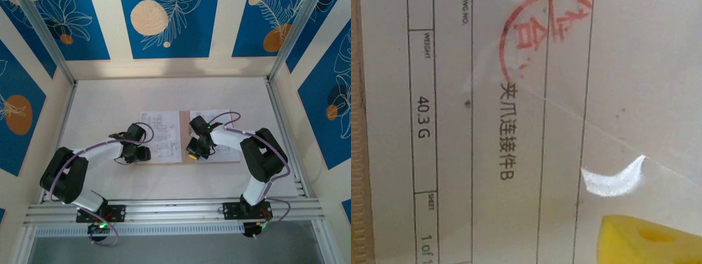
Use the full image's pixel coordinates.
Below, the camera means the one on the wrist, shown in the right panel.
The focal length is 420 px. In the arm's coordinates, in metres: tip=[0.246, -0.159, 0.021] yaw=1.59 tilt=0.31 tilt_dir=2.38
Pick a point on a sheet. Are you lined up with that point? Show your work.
Sheet: at (493, 38)
Going straight down, the gripper lands at: (472, 220)
Error right in the picture ≈ 0.005 m
Error up in the picture ≈ 0.043 m
Picture right, in the arm's axes = (cos(yaw), sin(yaw)) = (cos(1.59), sin(1.59)) = (-0.019, 1.000)
Picture up, in the arm's axes = (-sin(yaw), cos(yaw)) = (-1.000, -0.019)
Move = error right · picture right + error up · picture up = 0.005 · (-0.019, 1.000) + 0.043 · (-1.000, -0.019) = (-0.043, 0.004) m
Target = tip + move = (0.246, -0.159) + (-0.043, 0.004) = (0.203, -0.155) m
Length of the move = √((-0.043)² + 0.004²) = 0.043 m
Lined up (within 0.02 m)? 0.043 ≥ 0.02, so no
